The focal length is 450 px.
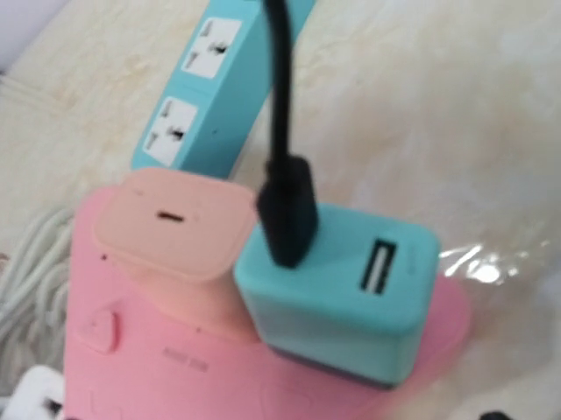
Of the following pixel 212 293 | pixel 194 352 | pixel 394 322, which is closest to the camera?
pixel 394 322

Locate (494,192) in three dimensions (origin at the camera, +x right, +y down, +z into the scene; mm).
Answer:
(78, -7, 151)

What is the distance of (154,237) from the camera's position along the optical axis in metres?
0.103

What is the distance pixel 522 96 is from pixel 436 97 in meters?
0.035

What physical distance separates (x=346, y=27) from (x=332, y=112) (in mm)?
47

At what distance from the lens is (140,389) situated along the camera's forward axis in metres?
0.125

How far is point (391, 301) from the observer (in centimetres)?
7.9

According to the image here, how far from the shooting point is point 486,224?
0.150 m

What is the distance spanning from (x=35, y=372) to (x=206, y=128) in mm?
137

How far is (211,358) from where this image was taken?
0.411 feet

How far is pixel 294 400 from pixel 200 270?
47mm

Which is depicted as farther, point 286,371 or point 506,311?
point 506,311

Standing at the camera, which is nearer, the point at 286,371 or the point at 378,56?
the point at 286,371

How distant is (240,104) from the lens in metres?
0.226

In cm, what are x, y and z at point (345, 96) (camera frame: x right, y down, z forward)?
(3.2, -5.3, 20.3)

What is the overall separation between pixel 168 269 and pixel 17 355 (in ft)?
0.760

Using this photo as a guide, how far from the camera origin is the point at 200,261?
0.318 ft

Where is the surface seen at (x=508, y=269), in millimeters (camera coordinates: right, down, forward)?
(79, 20, 141)

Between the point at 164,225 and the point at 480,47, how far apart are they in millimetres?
143

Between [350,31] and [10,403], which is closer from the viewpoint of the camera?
[10,403]

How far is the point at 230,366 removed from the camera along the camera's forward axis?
123 mm

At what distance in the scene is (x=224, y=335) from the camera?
124 millimetres

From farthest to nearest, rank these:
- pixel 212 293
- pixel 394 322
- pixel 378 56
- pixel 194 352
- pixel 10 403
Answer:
1. pixel 378 56
2. pixel 10 403
3. pixel 194 352
4. pixel 212 293
5. pixel 394 322
